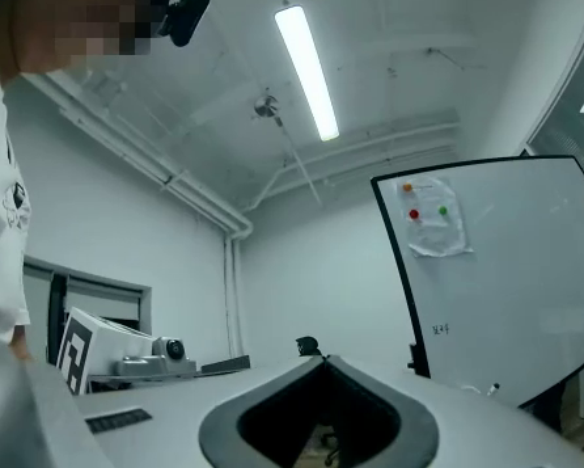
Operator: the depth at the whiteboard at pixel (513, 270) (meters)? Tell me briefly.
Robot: Depth: 0.39 m.
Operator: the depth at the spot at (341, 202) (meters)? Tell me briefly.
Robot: Depth: 2.92 m.
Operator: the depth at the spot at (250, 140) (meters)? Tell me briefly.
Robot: Depth: 2.65 m.
